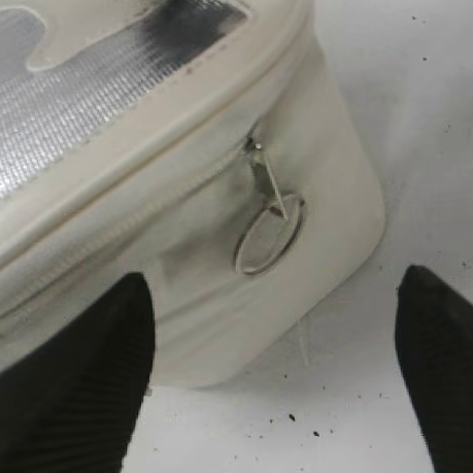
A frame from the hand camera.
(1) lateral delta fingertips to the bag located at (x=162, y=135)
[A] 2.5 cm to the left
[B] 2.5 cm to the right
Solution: A
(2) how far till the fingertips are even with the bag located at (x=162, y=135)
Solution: 0.9 cm
